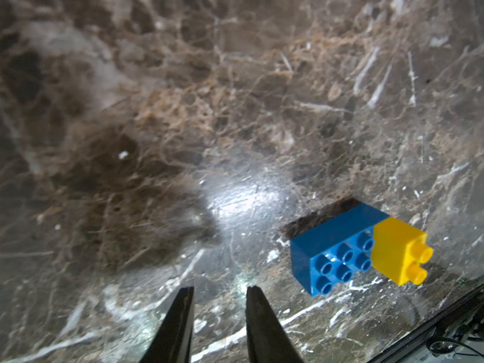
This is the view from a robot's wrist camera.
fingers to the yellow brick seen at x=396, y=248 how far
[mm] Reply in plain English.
Roughly 107 mm.
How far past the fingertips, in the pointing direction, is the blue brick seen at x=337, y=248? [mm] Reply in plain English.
30 mm forward.
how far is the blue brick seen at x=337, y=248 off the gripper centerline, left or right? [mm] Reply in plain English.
Looks like 71 mm to the right.
